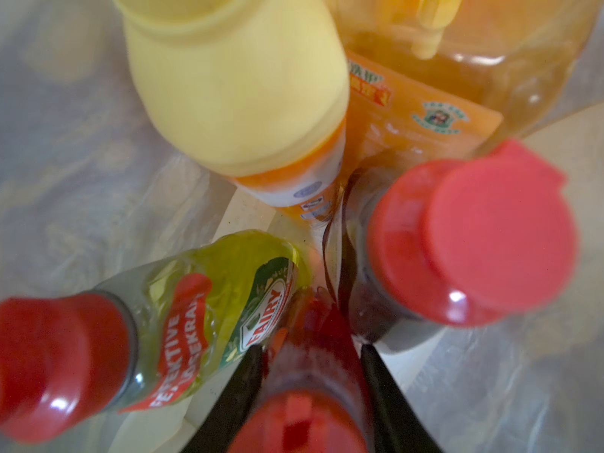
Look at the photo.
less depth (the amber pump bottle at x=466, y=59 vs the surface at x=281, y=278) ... the amber pump bottle at x=466, y=59
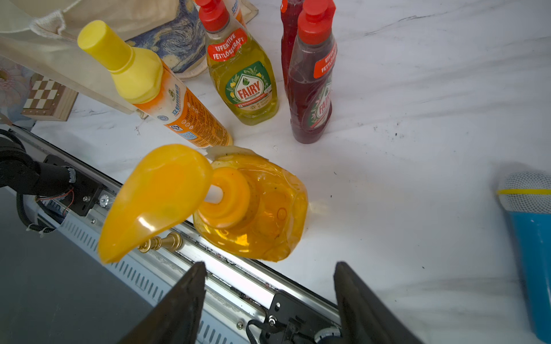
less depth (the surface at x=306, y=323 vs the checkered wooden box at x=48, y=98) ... the surface at x=306, y=323
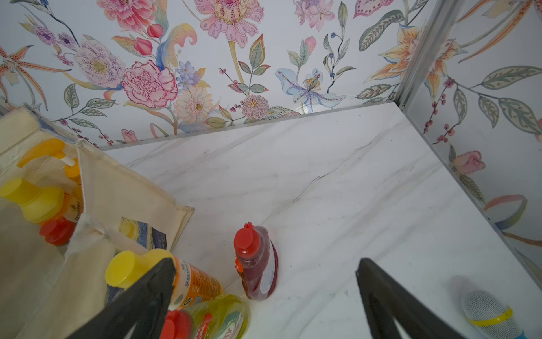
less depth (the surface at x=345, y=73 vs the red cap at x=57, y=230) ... the red cap at x=57, y=230
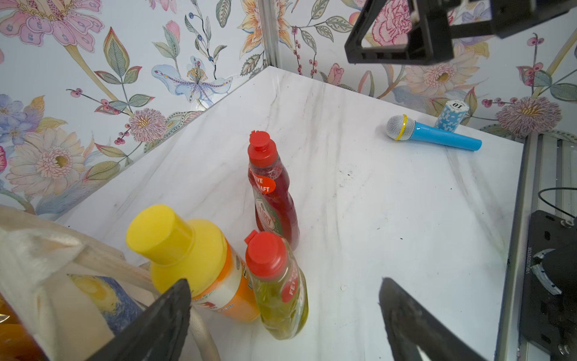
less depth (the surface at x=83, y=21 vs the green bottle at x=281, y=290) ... the green bottle at x=281, y=290
